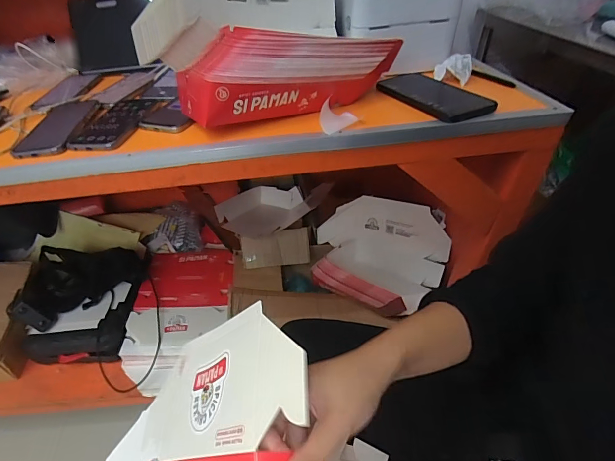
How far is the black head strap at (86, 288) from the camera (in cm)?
103.8
